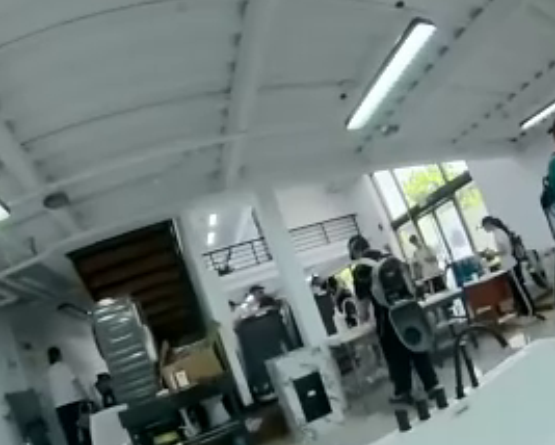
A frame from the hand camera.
checking depth order, the surface at <23, 123> or the surface at <389, 65> nearer the camera?
1. the surface at <23, 123>
2. the surface at <389, 65>
=> 1
Which is closer: the surface at <119, 377>, the surface at <55, 115>?
1. the surface at <55, 115>
2. the surface at <119, 377>
=> 1
Is it the case that the surface at <316, 71> lies farther from the camera than the surface at <127, 425>?
1. Yes
2. No
=> 1
